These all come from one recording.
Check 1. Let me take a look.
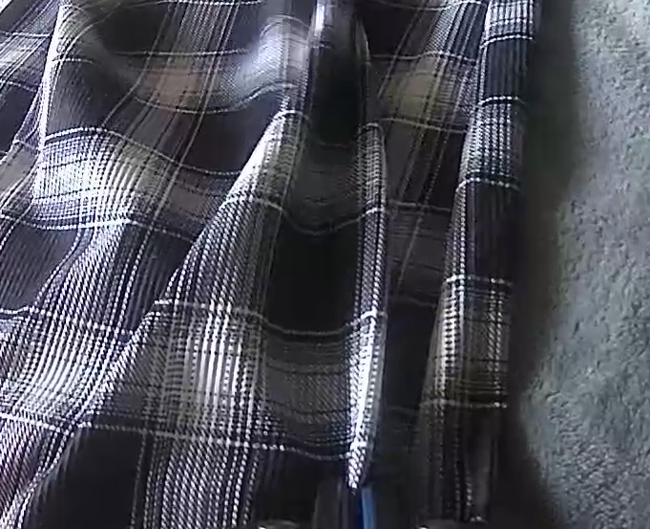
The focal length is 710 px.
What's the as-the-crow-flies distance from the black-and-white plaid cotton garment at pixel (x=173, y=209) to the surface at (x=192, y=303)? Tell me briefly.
Around 1.4 inches.

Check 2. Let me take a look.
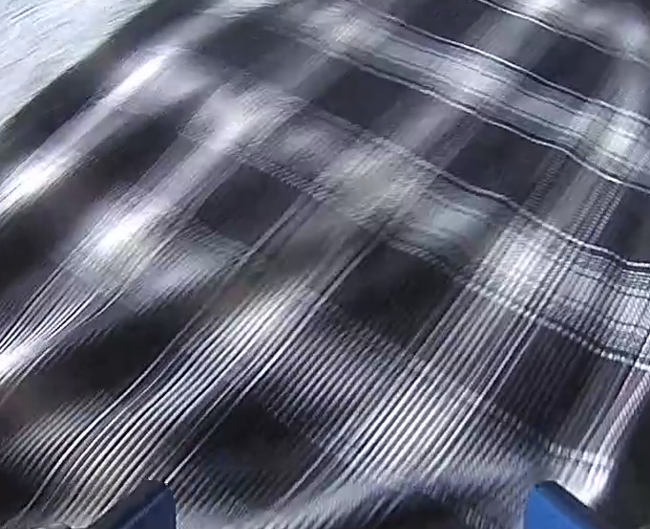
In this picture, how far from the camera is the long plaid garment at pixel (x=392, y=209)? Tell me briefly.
About 9.4 inches.

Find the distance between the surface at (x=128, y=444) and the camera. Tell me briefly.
That's 7.8 inches.

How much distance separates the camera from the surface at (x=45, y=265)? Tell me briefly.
9.2 inches.

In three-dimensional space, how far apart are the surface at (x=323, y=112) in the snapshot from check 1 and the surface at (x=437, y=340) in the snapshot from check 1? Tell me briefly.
About 3.3 inches apart.

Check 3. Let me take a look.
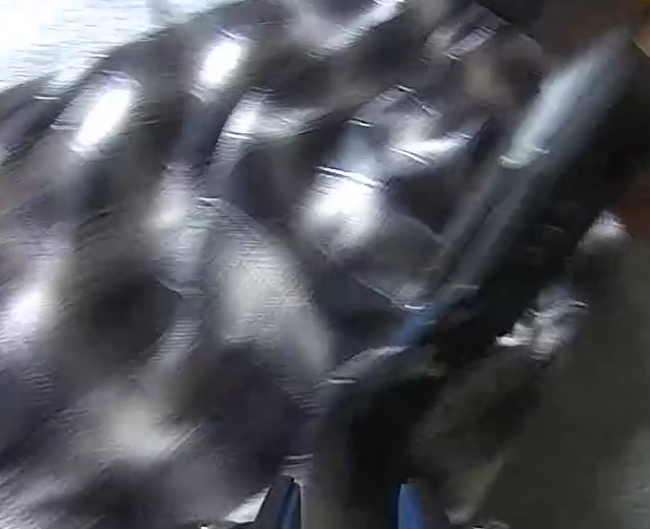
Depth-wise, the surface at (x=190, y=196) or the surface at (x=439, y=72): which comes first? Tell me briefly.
The surface at (x=190, y=196) is nearer.

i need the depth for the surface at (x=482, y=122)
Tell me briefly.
I'd estimate 12.6 inches.

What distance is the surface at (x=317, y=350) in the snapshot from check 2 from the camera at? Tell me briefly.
8.3 inches from the camera.

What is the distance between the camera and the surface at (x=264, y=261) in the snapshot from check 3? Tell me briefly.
The depth is 9.9 inches.

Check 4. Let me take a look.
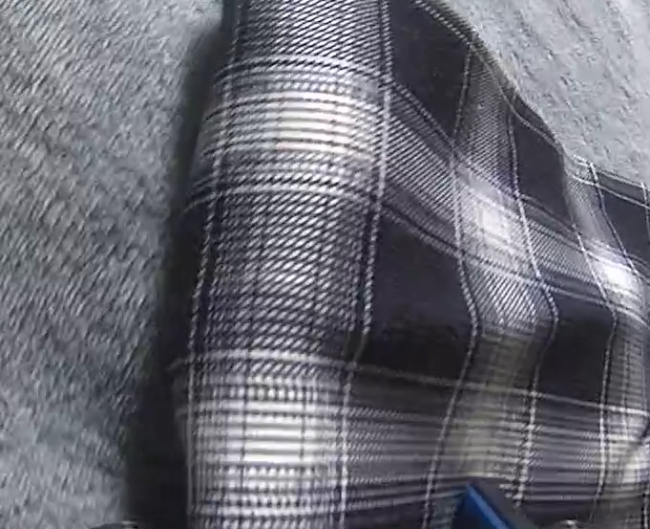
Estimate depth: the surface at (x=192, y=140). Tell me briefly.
5.5 inches or so.

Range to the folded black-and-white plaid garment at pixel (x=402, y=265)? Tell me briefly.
Looks like 5.5 inches.

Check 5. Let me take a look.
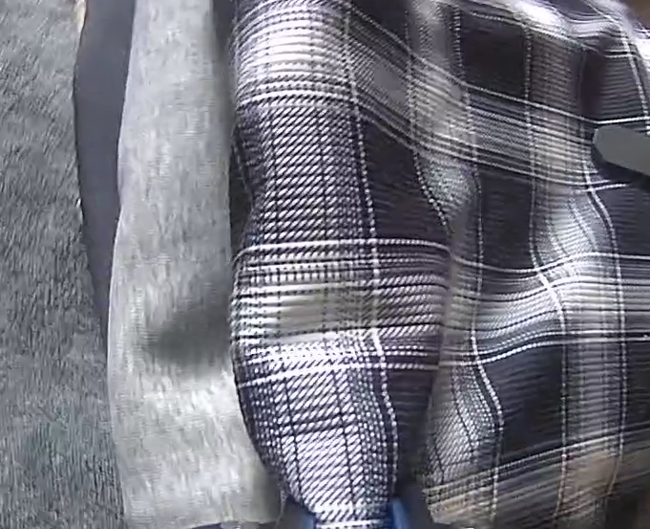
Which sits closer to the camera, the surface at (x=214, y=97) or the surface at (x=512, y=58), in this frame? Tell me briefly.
The surface at (x=214, y=97) is closest.

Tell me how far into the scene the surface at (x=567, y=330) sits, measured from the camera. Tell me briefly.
Around 8.5 inches.

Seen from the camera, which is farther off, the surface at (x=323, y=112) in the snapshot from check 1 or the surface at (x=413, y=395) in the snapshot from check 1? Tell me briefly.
The more distant is the surface at (x=323, y=112) in the snapshot from check 1.

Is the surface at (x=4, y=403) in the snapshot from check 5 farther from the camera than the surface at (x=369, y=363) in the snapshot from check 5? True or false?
true

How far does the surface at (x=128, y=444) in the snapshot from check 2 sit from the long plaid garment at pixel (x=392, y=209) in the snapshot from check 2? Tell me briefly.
Somewhere around 4.5 inches.

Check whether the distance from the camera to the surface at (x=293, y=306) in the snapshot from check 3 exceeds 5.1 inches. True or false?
true

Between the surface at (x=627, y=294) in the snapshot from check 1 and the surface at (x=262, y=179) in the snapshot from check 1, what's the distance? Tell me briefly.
Somewhere around 4.5 inches.

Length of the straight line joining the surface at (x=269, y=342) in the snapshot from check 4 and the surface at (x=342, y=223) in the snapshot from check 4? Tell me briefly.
Around 1.0 inches, point to point.

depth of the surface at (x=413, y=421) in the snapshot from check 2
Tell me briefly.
Estimated at 7.7 inches.

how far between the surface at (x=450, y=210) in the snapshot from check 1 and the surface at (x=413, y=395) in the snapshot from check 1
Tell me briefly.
Somewhere around 2.6 inches.

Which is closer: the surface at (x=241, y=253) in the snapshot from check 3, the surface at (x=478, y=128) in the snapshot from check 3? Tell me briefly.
The nearer one is the surface at (x=241, y=253) in the snapshot from check 3.

